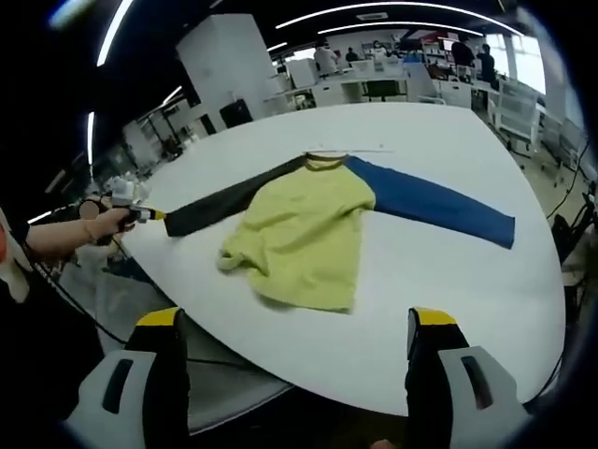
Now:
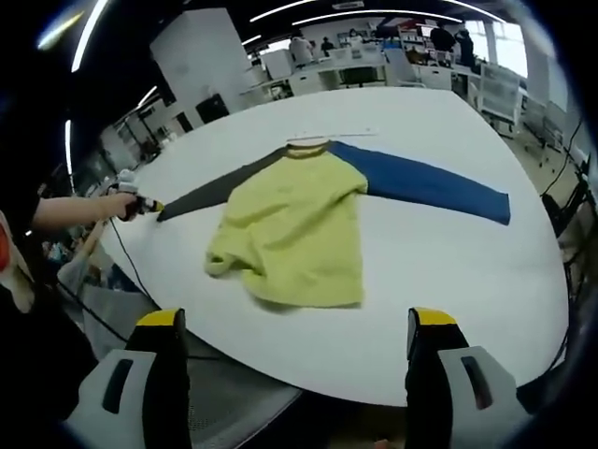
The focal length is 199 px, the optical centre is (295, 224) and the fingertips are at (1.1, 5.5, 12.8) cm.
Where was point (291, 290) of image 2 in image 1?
[291, 291]
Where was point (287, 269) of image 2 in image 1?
[289, 272]
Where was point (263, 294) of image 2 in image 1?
[265, 292]
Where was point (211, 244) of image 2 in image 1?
[226, 243]
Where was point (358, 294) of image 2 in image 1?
[349, 301]
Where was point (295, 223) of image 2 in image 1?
[302, 231]
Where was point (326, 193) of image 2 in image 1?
[335, 206]
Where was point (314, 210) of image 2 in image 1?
[321, 220]
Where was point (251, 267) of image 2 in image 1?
[258, 267]
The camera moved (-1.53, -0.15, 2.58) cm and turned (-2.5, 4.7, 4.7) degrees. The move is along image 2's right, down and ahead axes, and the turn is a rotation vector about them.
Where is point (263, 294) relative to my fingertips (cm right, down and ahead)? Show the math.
Match in image 1: (265, 292)
Lens distortion: small
Without the rotation = (265, 292) rotated by (2.5, -4.7, -4.7) degrees = (254, 286)
Shift in x = 254 - 263 = -9 px, too small to triangulate
Depth ≈ 25.3 cm
Right of the camera ≈ -4.4 cm
Down from the camera ≈ 9.3 cm
Offset = (right, down, depth) - fingertips = (-4.4, 9.3, 25.3) - (1.1, 5.5, 12.8) = (-5.5, 3.8, 12.5) cm
If I closed now, would that point be between the fingertips? no
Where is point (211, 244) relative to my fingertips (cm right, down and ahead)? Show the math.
Match in image 1: (226, 243)
Lens distortion: small
Without the rotation = (226, 243) rotated by (2.5, -4.7, -4.7) degrees = (209, 241)
Shift in y = 241 - 244 = -3 px, too small to triangulate
Depth ≈ 32.8 cm
Right of the camera ≈ -14.9 cm
Down from the camera ≈ 3.5 cm
Offset = (right, down, depth) - fingertips = (-14.9, 3.5, 32.8) - (1.1, 5.5, 12.8) = (-16.0, -2.0, 20.0) cm
If I closed now, would that point be between the fingertips? no
